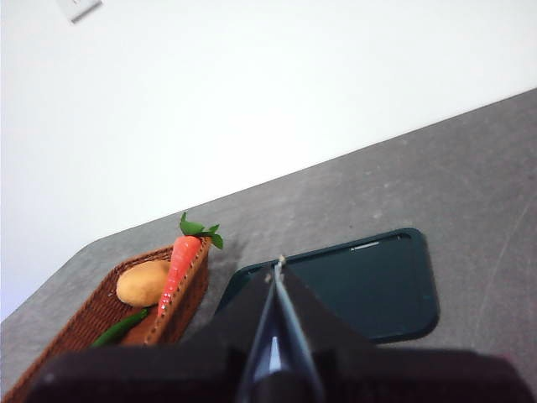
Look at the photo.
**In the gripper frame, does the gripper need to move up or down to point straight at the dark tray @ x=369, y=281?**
down

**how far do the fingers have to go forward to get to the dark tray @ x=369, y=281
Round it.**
about 0.26 meters

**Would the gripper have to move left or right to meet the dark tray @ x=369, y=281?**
right

